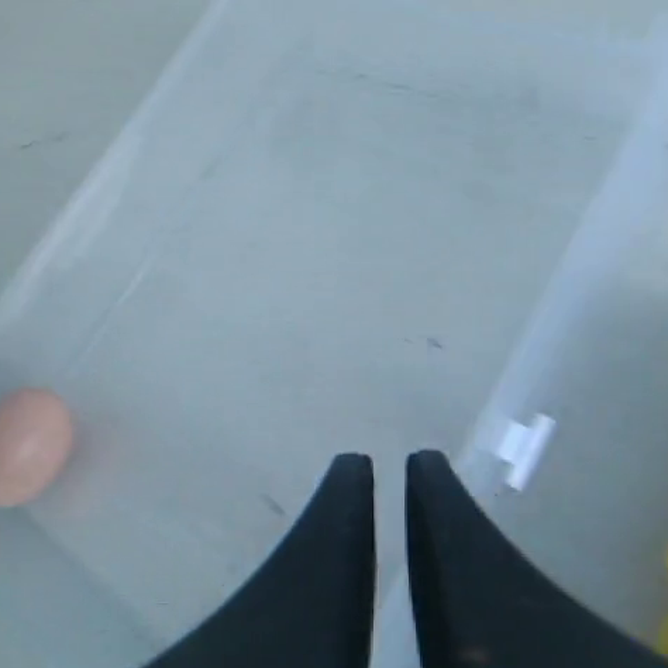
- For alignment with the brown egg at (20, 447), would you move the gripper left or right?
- Left.
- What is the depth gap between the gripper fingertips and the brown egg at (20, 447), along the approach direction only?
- 16.7 cm.
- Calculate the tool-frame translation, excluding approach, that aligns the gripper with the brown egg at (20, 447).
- 15.7 cm to the left, 8.9 cm down.
